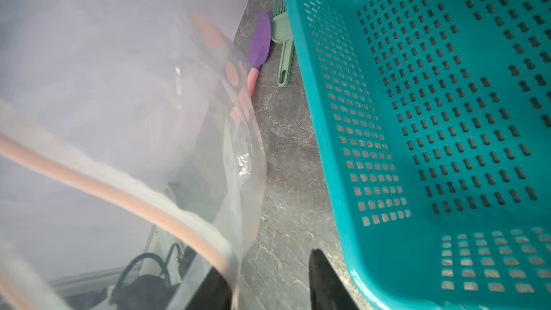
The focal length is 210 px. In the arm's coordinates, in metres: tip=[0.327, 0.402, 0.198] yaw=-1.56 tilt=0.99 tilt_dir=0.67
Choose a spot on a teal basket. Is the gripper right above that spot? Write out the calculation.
Teal basket: at (435, 68)
Spot straight below the gripper: (344, 243)
Gap right in the image: about 0.063 m
Gap up in the image: about 0.152 m
Image right, in the arm's axes = (cos(yaw), sin(yaw)) = (cos(-1.56), sin(-1.56)) = (0.011, -1.000)
Image up, in the arm's axes = (-sin(yaw), cos(yaw)) = (1.000, 0.011)
Move = gap right * image right + gap up * image up = 0.063 * (0.011, -1.000) + 0.152 * (1.000, 0.011) = (0.153, -0.061) m
New position = tip + move = (0.327, 0.402) + (0.153, -0.061) = (0.480, 0.341) m
Distance to move = sqrt(0.153^2 + (-0.061)^2) = 0.165 m
Lined up (within 0.02 m)? 0.165 >= 0.02, so no
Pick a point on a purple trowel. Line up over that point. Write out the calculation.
Purple trowel: at (260, 39)
Spot straight below the gripper: (344, 243)
Gap right in the image: about -0.194 m
Gap up in the image: about 0.323 m
Image right, in the arm's axes = (cos(yaw), sin(yaw)) = (cos(-1.56), sin(-1.56)) = (0.011, -1.000)
Image up, in the arm's axes = (-sin(yaw), cos(yaw)) = (1.000, 0.011)
Move = gap right * image right + gap up * image up = -0.194 * (0.011, -1.000) + 0.323 * (1.000, 0.011) = (0.321, 0.198) m
New position = tip + move = (0.327, 0.402) + (0.321, 0.198) = (0.648, 0.600) m
Distance to move = sqrt(0.321^2 + 0.198^2) = 0.377 m
Lined up to begin with (within 0.02 m)? 0.377 >= 0.02, so no
